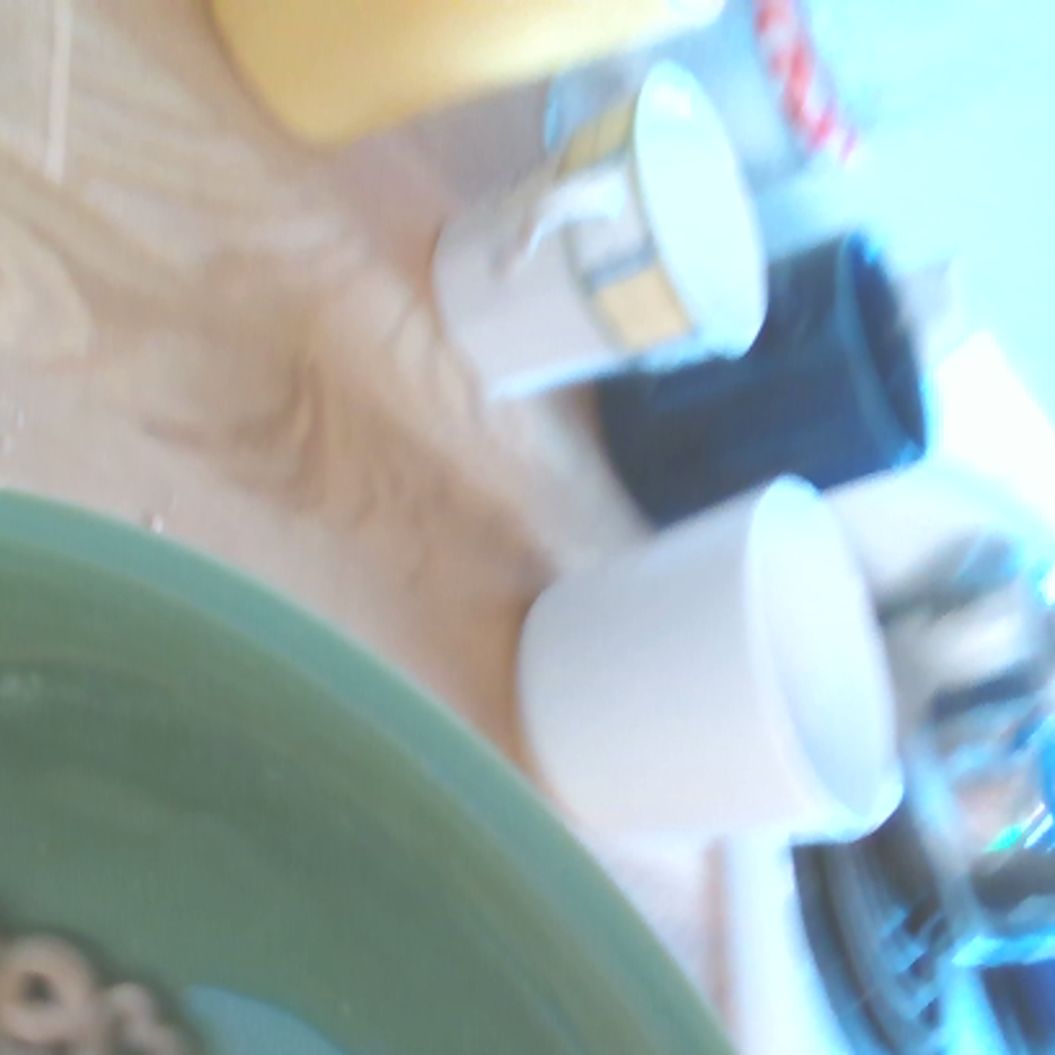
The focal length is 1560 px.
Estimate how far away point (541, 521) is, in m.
0.498
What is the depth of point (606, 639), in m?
0.444
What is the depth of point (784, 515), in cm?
46.1
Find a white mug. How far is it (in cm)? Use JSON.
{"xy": [702, 678], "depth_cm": 41.6}
